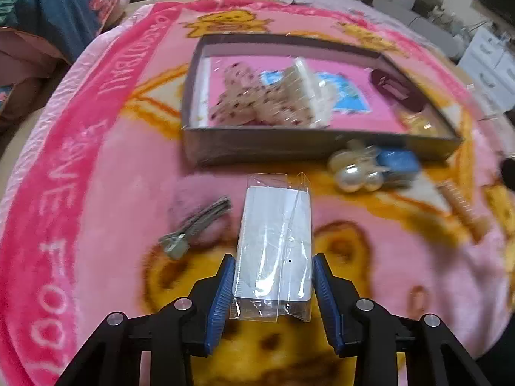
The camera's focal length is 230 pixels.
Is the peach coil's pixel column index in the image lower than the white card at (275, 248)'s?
no
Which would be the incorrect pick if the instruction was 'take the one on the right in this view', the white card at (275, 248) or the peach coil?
the white card
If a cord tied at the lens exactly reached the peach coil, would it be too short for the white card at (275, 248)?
no
